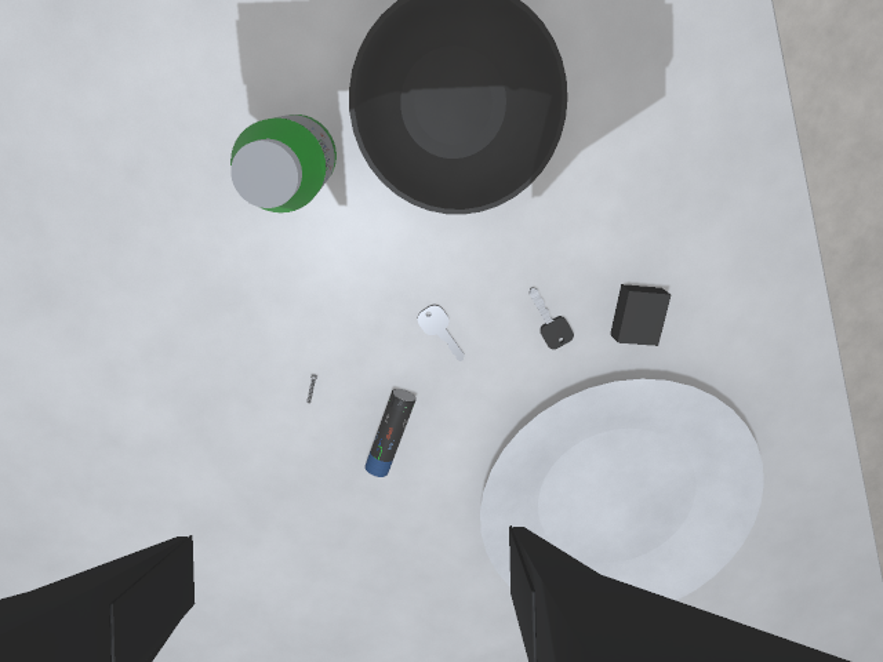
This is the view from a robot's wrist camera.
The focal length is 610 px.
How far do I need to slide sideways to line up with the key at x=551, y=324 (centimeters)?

Roughly 9.9cm to the right for the key at x=551, y=324.

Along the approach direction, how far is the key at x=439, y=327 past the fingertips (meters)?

That'd be 0.280m.

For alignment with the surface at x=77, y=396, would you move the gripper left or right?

I'm going with left.

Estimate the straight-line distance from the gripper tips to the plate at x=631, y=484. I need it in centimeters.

About 38.4cm.

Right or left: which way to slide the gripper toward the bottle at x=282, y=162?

Left, that's it.

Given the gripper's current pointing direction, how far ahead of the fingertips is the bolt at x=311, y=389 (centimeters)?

29.0cm more.

